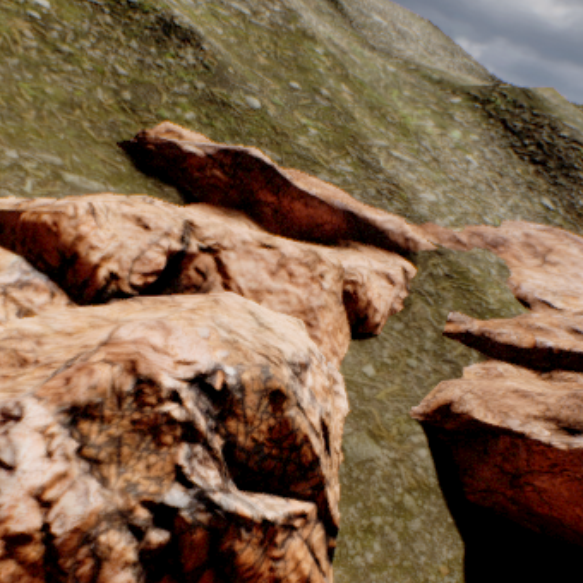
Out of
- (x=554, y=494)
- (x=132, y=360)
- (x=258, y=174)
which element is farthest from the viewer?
(x=258, y=174)

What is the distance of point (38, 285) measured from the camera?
20786 mm

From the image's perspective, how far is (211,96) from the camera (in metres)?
39.6

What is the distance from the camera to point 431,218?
39.0 m

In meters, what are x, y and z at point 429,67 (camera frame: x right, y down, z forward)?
(15.59, -24.70, 69.64)

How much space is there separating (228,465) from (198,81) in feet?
103

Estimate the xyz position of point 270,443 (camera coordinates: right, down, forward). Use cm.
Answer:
(-67, 471, 1630)

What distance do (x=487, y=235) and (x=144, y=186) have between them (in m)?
23.3

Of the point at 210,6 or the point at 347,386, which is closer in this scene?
the point at 347,386

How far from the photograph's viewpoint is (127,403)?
14282 mm

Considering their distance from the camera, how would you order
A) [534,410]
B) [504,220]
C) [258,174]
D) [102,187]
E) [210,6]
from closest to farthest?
1. [534,410]
2. [102,187]
3. [258,174]
4. [504,220]
5. [210,6]

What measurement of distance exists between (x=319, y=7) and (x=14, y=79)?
5259cm

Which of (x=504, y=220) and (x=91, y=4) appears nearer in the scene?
(x=91, y=4)

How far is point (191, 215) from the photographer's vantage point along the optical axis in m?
26.8

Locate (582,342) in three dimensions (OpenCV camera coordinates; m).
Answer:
(15.74, 2.98, 30.60)

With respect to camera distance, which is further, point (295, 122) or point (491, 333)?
point (295, 122)

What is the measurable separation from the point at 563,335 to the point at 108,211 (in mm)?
24508

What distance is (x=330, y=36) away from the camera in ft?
192

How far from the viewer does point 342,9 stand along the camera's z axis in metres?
79.2

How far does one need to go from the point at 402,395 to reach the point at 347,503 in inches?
287

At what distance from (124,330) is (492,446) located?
53.6 ft

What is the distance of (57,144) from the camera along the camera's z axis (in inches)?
1173

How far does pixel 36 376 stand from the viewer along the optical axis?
16072 millimetres
